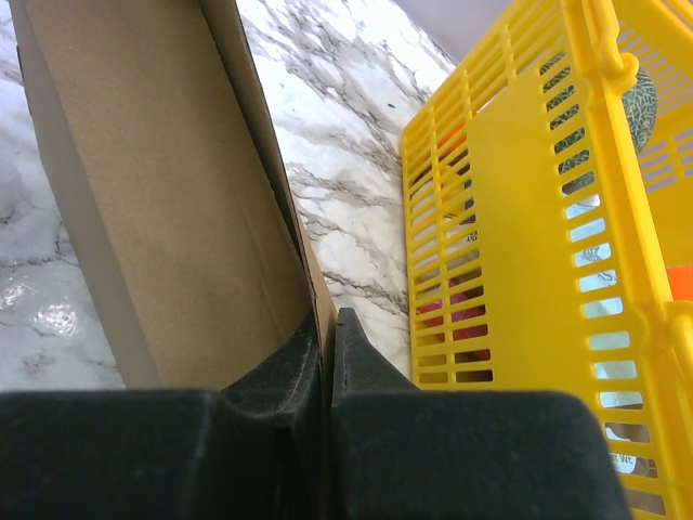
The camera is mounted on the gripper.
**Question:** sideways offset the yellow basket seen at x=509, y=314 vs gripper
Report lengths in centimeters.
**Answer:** 11.7 cm right

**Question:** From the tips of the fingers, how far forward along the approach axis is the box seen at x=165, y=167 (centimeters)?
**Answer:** around 3.7 cm

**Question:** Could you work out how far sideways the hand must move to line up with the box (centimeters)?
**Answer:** 5.6 cm left

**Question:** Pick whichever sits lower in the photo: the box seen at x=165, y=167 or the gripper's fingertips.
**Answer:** the gripper's fingertips

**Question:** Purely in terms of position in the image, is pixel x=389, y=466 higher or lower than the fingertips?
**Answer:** lower

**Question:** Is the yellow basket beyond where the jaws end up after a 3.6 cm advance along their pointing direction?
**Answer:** yes

